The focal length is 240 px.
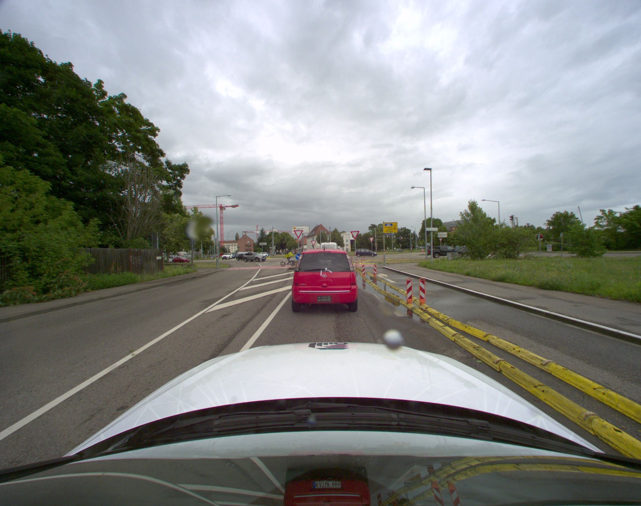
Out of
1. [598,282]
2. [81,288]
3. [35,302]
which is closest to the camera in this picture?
[598,282]

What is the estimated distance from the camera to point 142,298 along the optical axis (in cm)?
928

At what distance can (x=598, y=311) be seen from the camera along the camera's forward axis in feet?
17.1

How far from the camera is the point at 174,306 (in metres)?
7.37

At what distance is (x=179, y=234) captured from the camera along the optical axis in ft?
117

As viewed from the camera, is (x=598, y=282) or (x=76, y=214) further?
(x=76, y=214)

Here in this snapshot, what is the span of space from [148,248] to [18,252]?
820cm

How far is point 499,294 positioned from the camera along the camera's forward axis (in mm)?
7397

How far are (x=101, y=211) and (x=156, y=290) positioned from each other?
525 inches

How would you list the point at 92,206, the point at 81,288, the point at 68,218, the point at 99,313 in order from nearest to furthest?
the point at 99,313
the point at 81,288
the point at 68,218
the point at 92,206

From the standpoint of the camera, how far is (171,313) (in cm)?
644

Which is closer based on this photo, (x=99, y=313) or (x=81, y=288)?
(x=99, y=313)

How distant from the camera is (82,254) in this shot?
10875 millimetres

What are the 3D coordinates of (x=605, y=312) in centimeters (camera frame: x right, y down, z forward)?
(600, 128, 513)

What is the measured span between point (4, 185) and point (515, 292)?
20.4 metres

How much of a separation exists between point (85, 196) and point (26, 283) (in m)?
8.68

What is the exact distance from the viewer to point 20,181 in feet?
35.0

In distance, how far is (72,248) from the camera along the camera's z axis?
10555 mm

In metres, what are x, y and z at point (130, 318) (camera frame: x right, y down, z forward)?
(-4.99, 1.69, 6.13)

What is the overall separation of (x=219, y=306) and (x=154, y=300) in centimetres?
358

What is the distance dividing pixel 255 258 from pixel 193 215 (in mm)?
11770

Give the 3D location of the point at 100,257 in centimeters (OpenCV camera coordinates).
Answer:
(-1176, 30, 1254)

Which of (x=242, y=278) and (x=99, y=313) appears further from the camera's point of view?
(x=242, y=278)
